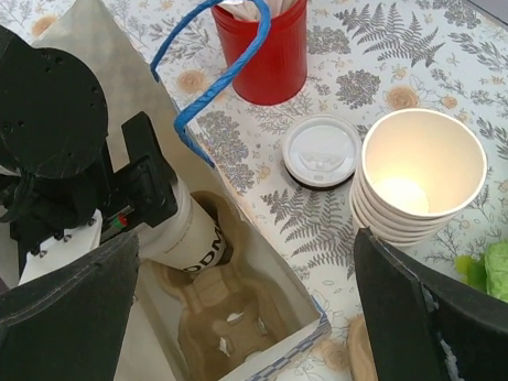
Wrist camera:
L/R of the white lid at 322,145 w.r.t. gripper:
Right.
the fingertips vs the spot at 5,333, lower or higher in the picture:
Higher.
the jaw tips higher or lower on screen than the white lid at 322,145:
Lower.
